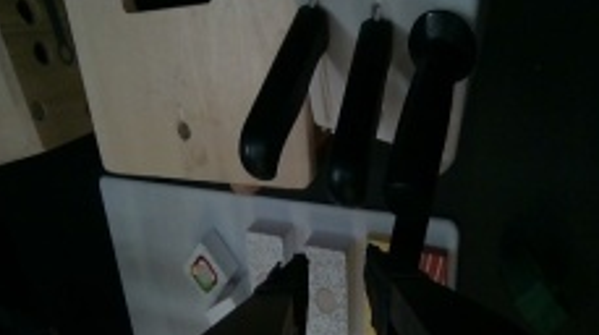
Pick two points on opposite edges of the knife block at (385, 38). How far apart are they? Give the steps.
Real size ~ 6.3 cm
Edge pixels: (297, 19), (474, 58)
Size in the image = sqrt((474 - 297)**2 + (58 - 19)**2) = 181 px
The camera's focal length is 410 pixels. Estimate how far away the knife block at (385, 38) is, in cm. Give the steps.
Distance from the camera = focal length * real size / size in the image = 410 * 6.3 / 181 = 14.3 cm
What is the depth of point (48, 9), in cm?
26.6
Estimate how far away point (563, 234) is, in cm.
27.1
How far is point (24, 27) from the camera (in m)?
0.254
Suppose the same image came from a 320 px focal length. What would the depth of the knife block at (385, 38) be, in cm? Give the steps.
Distance from the camera = focal length * real size / size in the image = 320 * 6.3 / 181 = 11.1 cm
